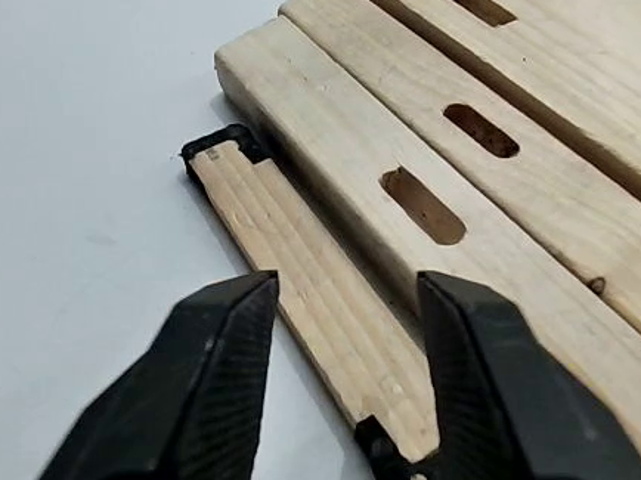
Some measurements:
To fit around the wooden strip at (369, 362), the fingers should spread 0.026 m.
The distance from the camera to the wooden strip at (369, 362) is 0.119 m.
